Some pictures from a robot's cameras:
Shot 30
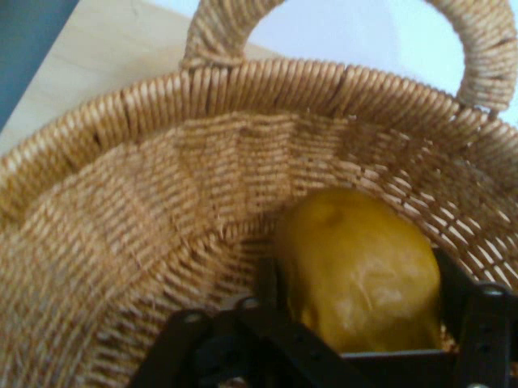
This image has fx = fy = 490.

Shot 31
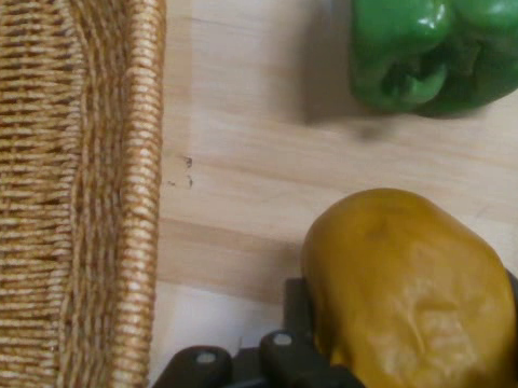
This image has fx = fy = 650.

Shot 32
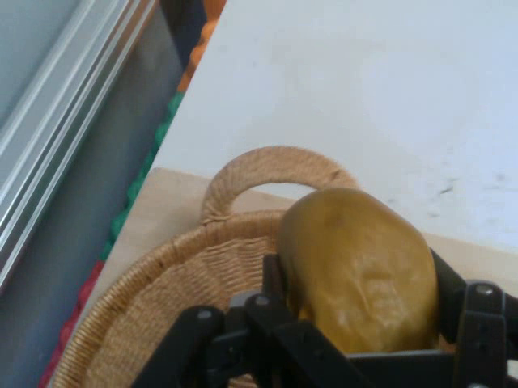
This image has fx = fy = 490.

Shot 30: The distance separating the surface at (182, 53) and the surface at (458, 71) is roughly 0.147 meters.
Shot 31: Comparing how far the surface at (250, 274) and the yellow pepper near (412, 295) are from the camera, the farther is the surface at (250, 274).
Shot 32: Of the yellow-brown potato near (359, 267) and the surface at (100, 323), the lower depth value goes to the yellow-brown potato near (359, 267).
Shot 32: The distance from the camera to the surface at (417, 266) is 0.153 meters.
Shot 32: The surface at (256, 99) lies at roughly 0.468 meters from the camera.
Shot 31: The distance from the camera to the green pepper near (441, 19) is 0.203 meters.
